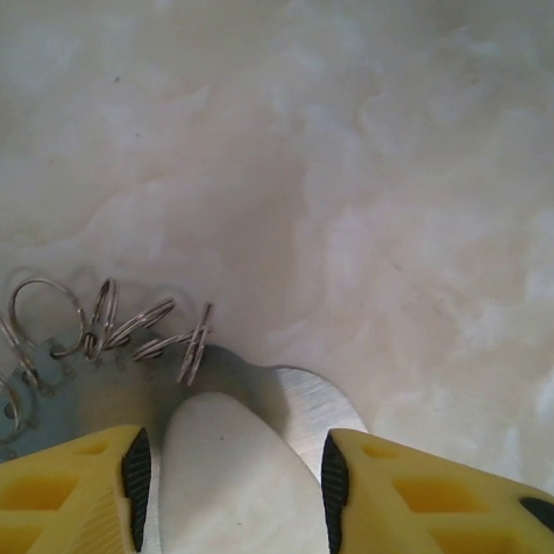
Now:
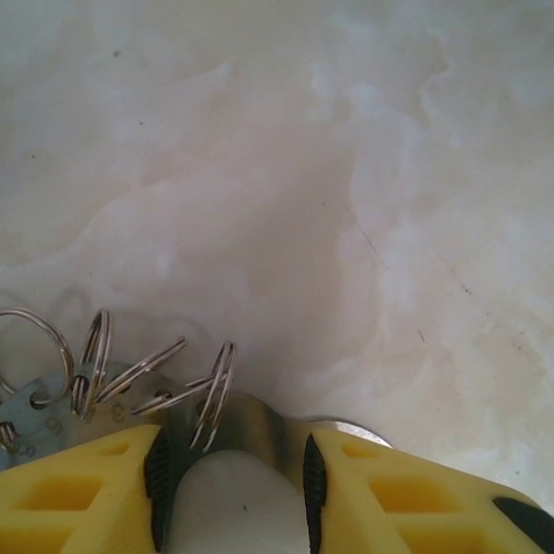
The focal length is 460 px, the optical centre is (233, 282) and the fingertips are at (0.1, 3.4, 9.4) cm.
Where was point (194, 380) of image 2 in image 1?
[179, 336]
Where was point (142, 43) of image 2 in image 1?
[138, 71]
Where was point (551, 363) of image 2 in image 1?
[464, 324]
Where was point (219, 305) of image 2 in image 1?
[200, 278]
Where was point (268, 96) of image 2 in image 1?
[238, 113]
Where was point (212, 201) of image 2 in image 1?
[194, 197]
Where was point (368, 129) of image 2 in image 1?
[318, 140]
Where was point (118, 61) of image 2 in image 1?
[118, 85]
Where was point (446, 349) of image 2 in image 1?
[381, 313]
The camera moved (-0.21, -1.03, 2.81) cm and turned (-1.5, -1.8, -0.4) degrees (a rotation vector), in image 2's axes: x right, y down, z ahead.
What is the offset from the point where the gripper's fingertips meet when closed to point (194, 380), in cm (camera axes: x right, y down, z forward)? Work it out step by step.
Match in image 1: (179, 336)
Lens distortion: small
Without the rotation = (179, 336) rotated by (1.5, 1.8, 0.4) degrees = (193, 323)
Disparity in y = 323 - 380 = -57 px
Pixels from centre = 323 - 282 = 41 px
Depth = (focal length · move down - pixels from centre · move ahead) / disparity = (460 · (-1.03) - 41 · 2.81) / (-57) = (-473.8 - 115.21) / (-57) = -589.01 / (-57) = 10.3 cm
Right of the camera = (x - centre x) · depth / focal length = (194 - 233) · 10.3 / 460 = -0.9 cm
Down from the camera = (y - centre y) · depth / focal length = (380 - 282) · 10.3 / 460 = 2.2 cm
Offset = (right, down, depth) - fingertips = (-0.9, 2.2, 10.3) - (0.1, 3.4, 9.4) = (-1.0, -1.2, 0.9) cm
Between the fingers? maybe
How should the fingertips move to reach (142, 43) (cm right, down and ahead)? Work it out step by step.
Match in image 1: (138, 71)
Lens distortion: small, but there's too little parallax to triangulate reliably
Depth ≈ 11.3 cm
Right of the camera = (x - centre x) · depth / focal length = (142 - 233) · 11.3 / 460 = -2.2 cm
Down from the camera = (y - centre y) · depth / focal length = (43 - 282) · 11.3 / 460 = -5.9 cm
Offset = (right, down, depth) - fingertips = (-2.2, -5.9, 11.3) - (0.1, 3.4, 9.4) = (-2.3, -9.3, 1.9) cm
Between the fingers? no
